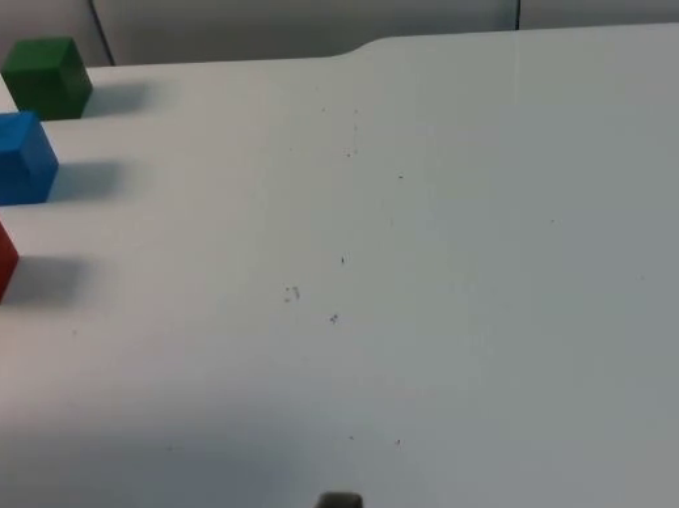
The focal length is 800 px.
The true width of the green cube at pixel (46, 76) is 6.9 cm.
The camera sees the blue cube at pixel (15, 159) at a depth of 58.8 cm.
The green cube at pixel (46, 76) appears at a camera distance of 66.2 cm.
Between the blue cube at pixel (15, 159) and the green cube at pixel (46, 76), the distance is 11.2 cm.
